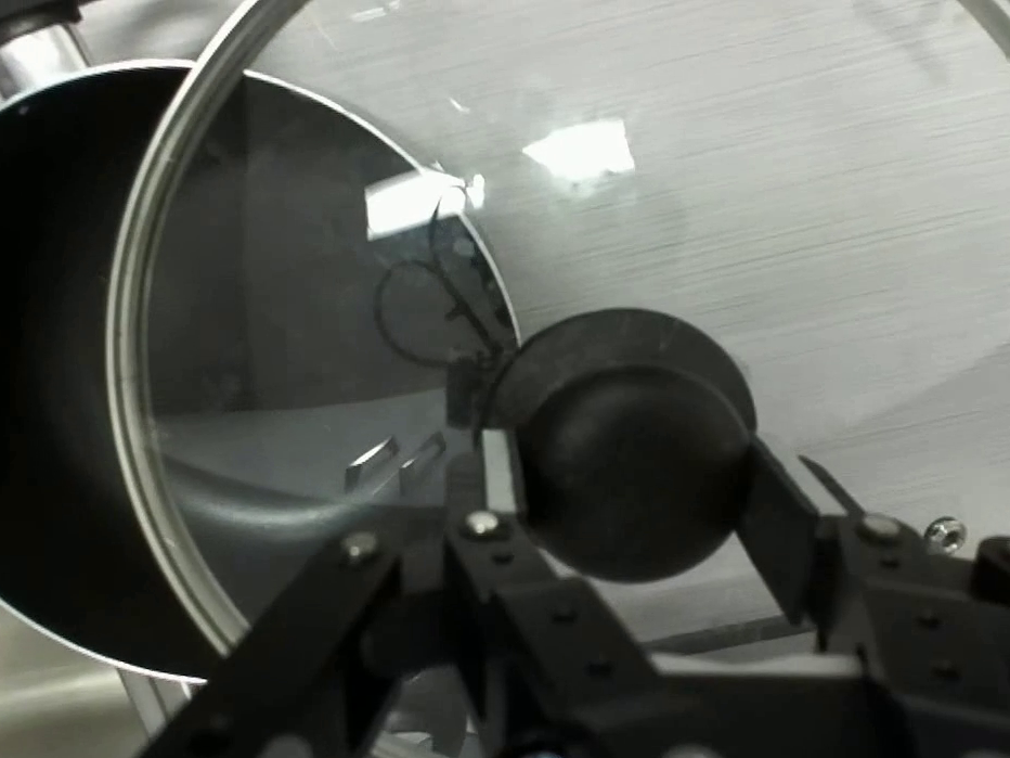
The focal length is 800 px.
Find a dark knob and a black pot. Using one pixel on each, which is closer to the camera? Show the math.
Dark knob: pixel (635, 461), depth ≈ 15.1 cm
Black pot: pixel (23, 368), depth ≈ 38.0 cm
Comparison: 15.1 < 38.0
Answer: dark knob
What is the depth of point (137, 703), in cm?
48.8
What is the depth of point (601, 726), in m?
0.079
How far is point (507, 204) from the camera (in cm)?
37.4
